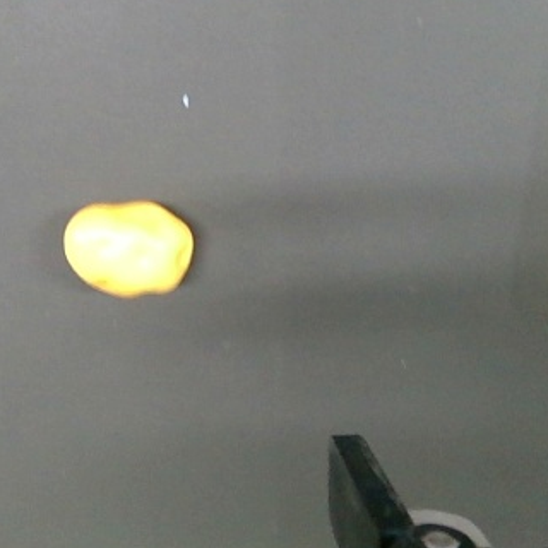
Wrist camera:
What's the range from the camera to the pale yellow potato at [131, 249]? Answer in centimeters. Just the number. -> 46.3
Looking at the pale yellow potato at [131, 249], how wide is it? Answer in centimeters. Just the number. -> 9.1
